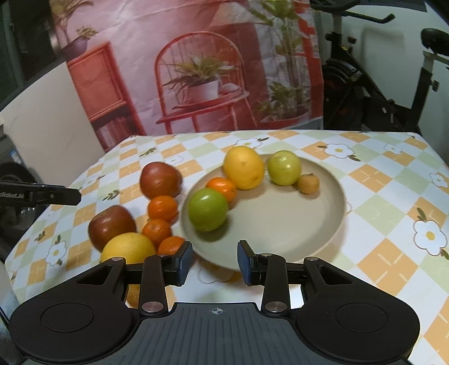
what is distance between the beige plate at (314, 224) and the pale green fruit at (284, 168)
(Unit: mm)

82mm

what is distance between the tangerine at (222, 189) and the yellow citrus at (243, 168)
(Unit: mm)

37mm

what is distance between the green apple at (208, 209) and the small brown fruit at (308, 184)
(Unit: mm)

126mm

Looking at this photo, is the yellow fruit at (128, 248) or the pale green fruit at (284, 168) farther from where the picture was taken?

the pale green fruit

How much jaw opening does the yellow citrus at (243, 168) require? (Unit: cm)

6.0cm

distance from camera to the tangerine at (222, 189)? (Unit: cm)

25.7cm

